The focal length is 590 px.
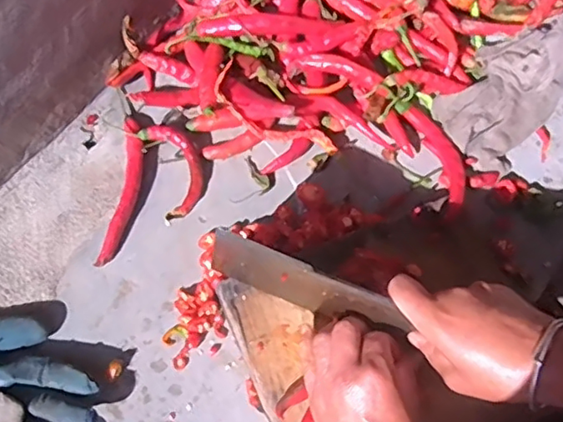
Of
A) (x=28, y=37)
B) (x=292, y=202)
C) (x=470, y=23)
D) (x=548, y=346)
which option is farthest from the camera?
(x=470, y=23)

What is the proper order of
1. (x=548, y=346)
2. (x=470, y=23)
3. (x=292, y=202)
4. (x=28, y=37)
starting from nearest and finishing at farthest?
(x=548, y=346) < (x=28, y=37) < (x=292, y=202) < (x=470, y=23)

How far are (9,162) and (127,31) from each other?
16.8cm

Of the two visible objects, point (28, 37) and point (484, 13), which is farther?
point (484, 13)

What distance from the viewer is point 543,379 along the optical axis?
34.7 cm

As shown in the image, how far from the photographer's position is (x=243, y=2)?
0.610 m

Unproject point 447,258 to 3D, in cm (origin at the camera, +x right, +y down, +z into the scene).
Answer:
(14.8, 4.3, 53.0)

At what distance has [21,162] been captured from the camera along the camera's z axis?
0.557 metres

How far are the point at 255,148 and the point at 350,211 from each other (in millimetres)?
114

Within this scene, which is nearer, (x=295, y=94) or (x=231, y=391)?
(x=231, y=391)

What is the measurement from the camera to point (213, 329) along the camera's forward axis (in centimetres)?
50.3

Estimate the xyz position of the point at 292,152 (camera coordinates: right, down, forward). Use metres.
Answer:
(0.010, -0.056, 0.583)

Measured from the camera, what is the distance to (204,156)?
577 millimetres

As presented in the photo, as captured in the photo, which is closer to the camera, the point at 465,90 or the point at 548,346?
the point at 548,346

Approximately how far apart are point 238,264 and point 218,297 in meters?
0.034

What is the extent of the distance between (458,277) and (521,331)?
161mm

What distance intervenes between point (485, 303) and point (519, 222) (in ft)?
0.775

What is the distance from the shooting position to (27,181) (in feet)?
1.831

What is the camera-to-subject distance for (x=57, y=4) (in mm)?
494

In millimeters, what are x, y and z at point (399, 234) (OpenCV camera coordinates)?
(106, 23, 536)

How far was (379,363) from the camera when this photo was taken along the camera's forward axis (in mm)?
404

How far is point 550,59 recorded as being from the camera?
1.977 ft

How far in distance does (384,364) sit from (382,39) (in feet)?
1.170
